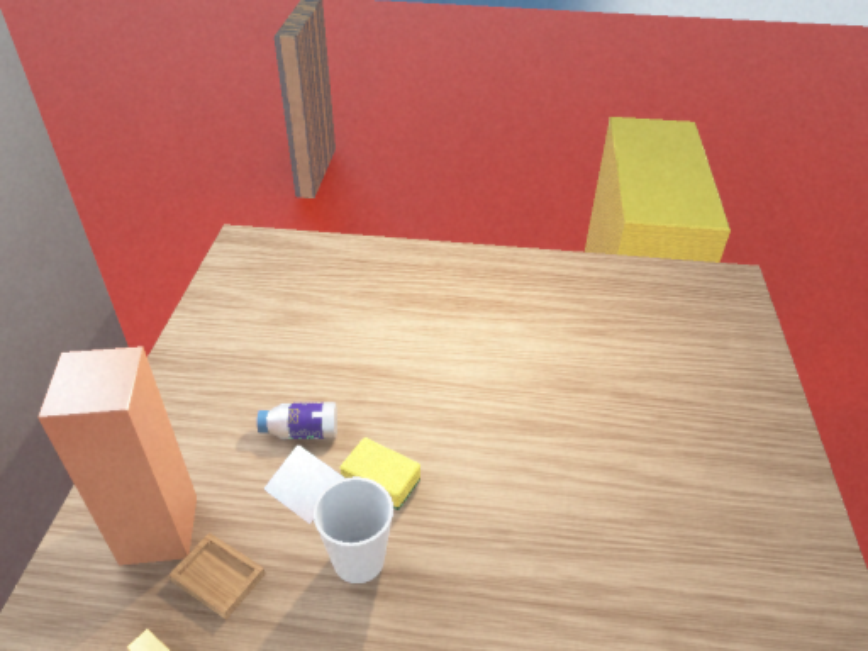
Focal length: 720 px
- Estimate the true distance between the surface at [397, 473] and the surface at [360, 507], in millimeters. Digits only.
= 79
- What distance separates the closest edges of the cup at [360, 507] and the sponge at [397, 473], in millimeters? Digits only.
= 44
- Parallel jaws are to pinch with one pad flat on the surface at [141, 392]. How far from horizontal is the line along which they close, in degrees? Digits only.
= 1
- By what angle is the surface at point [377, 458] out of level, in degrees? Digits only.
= 0
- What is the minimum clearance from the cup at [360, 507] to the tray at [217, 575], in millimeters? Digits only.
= 74
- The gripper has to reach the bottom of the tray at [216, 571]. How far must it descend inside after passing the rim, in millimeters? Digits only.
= 8
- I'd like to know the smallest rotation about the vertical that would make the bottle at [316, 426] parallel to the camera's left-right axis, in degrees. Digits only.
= 2
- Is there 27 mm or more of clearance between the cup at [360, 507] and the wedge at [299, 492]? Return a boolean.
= true
